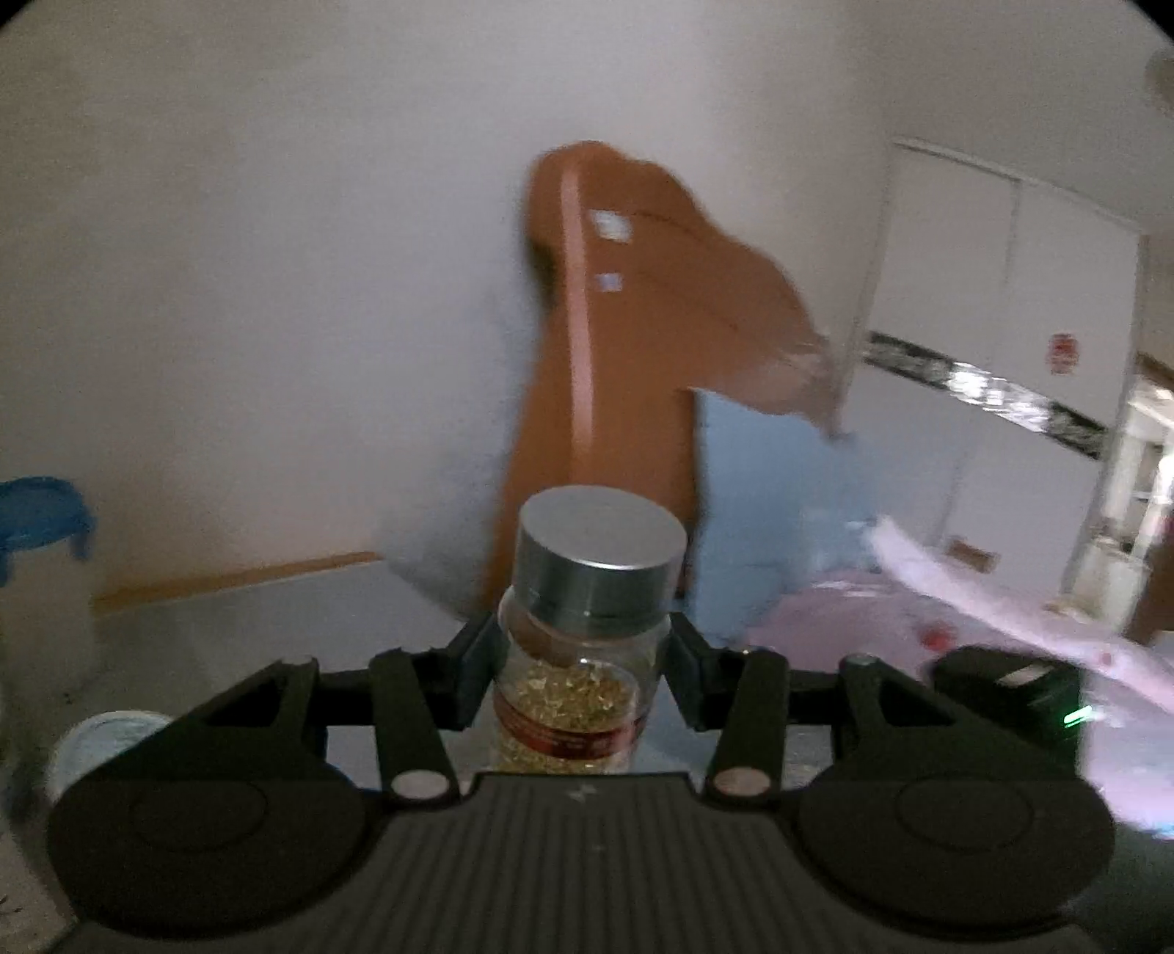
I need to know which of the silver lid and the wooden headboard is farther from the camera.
the wooden headboard
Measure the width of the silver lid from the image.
36 mm
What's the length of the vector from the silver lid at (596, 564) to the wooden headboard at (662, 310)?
613 mm
